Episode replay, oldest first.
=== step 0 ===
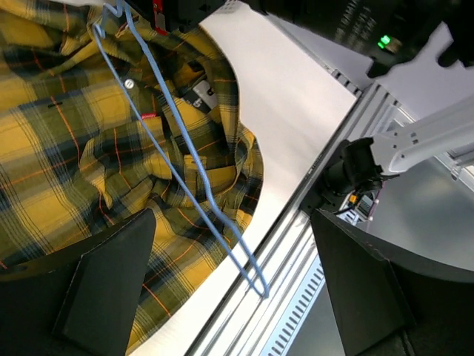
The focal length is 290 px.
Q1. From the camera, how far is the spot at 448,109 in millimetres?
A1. 366 mm.

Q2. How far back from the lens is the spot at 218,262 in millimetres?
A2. 451 mm.

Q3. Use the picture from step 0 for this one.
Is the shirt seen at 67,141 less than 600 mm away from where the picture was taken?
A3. Yes.

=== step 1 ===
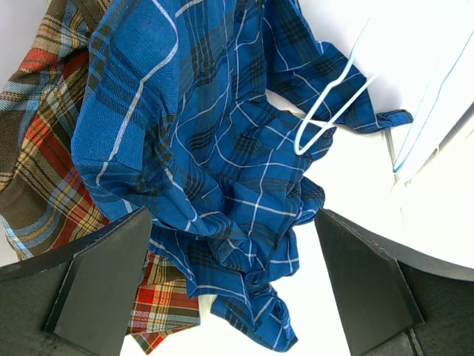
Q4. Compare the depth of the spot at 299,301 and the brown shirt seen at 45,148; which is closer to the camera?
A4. The brown shirt seen at 45,148.

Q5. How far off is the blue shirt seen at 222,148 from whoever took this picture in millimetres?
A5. 524 mm.

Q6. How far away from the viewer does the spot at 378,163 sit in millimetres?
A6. 601 mm.

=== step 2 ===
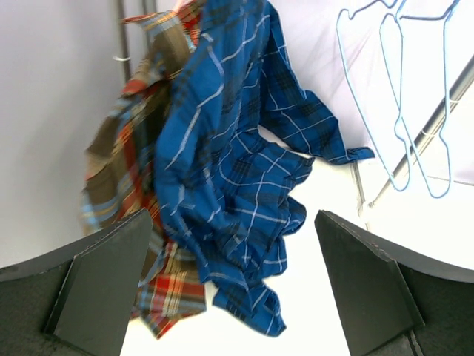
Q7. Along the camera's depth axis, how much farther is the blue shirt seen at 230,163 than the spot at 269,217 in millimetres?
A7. 124 mm.

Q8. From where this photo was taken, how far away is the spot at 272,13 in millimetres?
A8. 530 mm.

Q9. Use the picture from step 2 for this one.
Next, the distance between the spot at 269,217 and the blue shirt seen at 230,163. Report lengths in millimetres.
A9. 179 mm.

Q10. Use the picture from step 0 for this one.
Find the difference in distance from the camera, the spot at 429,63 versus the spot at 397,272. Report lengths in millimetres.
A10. 539 mm.

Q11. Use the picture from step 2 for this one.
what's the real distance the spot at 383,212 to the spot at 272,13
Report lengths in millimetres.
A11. 482 mm.

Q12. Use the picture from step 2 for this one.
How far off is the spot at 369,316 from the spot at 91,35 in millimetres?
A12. 532 mm.

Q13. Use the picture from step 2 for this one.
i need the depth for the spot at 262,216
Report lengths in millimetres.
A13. 532 mm.

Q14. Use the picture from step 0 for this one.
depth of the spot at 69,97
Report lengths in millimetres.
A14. 404 mm.

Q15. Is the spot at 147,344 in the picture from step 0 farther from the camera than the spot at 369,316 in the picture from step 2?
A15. Yes.

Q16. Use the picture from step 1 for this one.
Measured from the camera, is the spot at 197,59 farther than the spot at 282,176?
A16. No.

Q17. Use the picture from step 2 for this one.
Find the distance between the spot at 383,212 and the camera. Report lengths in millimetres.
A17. 654 mm.

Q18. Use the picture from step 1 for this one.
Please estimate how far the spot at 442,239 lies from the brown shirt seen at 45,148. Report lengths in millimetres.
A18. 603 mm.

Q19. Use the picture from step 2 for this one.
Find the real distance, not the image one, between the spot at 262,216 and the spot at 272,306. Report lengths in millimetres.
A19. 155 mm.

